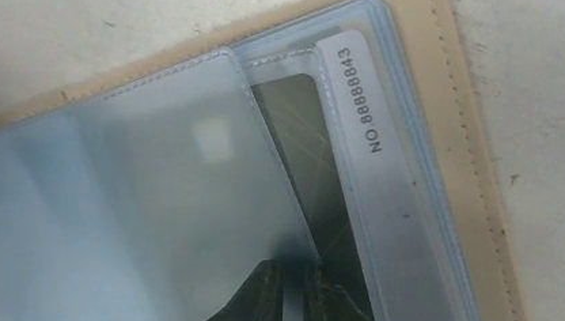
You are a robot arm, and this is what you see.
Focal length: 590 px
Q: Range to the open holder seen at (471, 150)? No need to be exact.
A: 14 centimeters
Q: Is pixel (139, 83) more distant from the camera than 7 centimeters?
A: Yep
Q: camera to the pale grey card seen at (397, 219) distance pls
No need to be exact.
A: 15 centimeters
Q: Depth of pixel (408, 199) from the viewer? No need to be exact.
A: 15 centimeters
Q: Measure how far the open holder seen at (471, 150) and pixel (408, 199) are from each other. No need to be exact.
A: 2 centimeters
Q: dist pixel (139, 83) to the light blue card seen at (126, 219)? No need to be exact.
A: 4 centimeters
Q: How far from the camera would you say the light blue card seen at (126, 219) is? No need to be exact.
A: 16 centimeters
